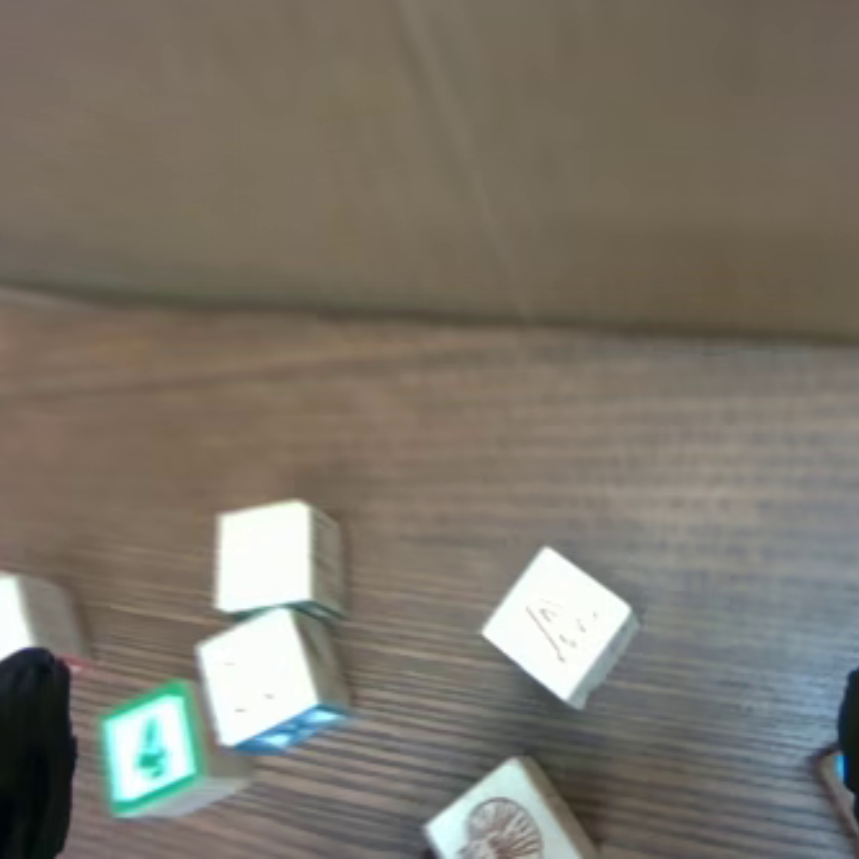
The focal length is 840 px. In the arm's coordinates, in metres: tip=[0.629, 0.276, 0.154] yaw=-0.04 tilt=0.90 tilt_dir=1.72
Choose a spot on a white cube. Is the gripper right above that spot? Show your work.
White cube: pixel (561, 625)
Where the gripper would land: (607, 756)
Gap right in the picture ≈ -0.008 m
Gap up in the picture ≈ 0.031 m
Picture right, in the arm's axes = (cos(yaw), sin(yaw)) = (cos(-0.04), sin(-0.04)) = (0.999, -0.040)
Picture up, in the arm's axes = (-sin(yaw), cos(yaw)) = (0.040, 0.999)
Move = gap right * picture right + gap up * picture up = -0.008 * (0.999, -0.040) + 0.031 * (0.040, 0.999) = (-0.007, 0.031) m
Target = tip + move = (0.629, 0.276) + (-0.007, 0.031) = (0.622, 0.307) m
Length of the move = sqrt((-0.007)^2 + 0.031^2) = 0.032 m
Lined up (within 0.02 m)? 0.032 >= 0.02, so no
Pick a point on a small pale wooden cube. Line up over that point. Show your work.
Small pale wooden cube: pixel (509, 819)
Where the gripper would land: (607, 756)
Gap right in the picture ≈ -0.022 m
Gap up in the picture ≈ -0.016 m
Picture right, in the arm's axes = (cos(yaw), sin(yaw)) = (cos(-0.04), sin(-0.04)) = (0.999, -0.040)
Picture up, in the arm's axes = (-sin(yaw), cos(yaw)) = (0.040, 0.999)
Move = gap right * picture right + gap up * picture up = -0.022 * (0.999, -0.040) + (-0.016) * (0.040, 0.999) = (-0.023, -0.015) m
Target = tip + move = (0.629, 0.276) + (-0.023, -0.015) = (0.606, 0.261) m
Length of the move = sqrt((-0.023)^2 + (-0.015)^2) = 0.027 m
Lined up already (within 0.02 m)? 0.027 >= 0.02, so no
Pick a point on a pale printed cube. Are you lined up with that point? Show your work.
Pale printed cube: pixel (9, 615)
Where the gripper would land: (607, 756)
Gap right in the picture ≈ -0.188 m
Gap up in the picture ≈ 0.040 m
Picture right, in the arm's axes = (cos(yaw), sin(yaw)) = (cos(-0.04), sin(-0.04)) = (0.999, -0.040)
Picture up, in the arm's axes = (-sin(yaw), cos(yaw)) = (0.040, 0.999)
Move = gap right * picture right + gap up * picture up = -0.188 * (0.999, -0.040) + 0.040 * (0.040, 0.999) = (-0.186, 0.047) m
Target = tip + move = (0.629, 0.276) + (-0.186, 0.047) = (0.443, 0.323) m
Length of the move = sqrt((-0.186)^2 + 0.047^2) = 0.192 m
Lined up (within 0.02 m)? 0.192 >= 0.02, so no
